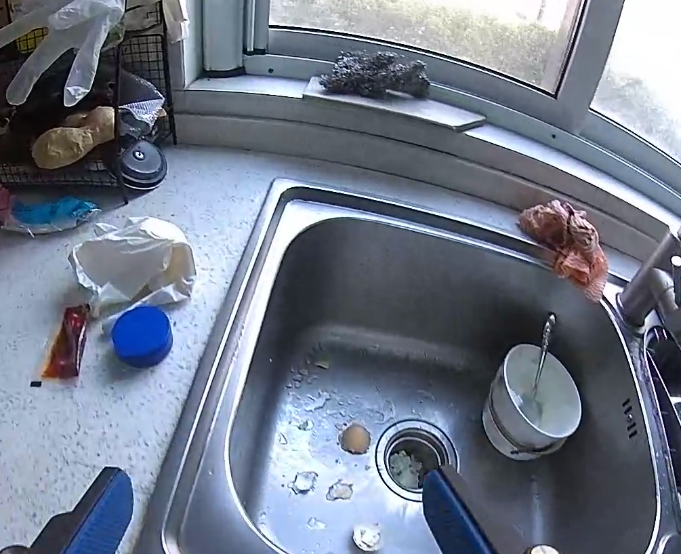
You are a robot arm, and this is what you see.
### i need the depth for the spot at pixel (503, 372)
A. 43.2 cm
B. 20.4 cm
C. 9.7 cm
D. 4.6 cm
A

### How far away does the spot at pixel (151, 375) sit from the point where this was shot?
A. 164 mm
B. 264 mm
B

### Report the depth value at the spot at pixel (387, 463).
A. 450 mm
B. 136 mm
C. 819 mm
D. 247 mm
A

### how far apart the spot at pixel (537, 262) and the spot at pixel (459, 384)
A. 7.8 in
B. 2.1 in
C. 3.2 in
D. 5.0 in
A

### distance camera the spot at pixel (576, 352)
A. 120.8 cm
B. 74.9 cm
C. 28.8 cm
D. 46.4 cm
D

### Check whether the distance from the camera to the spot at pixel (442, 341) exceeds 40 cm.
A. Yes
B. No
A

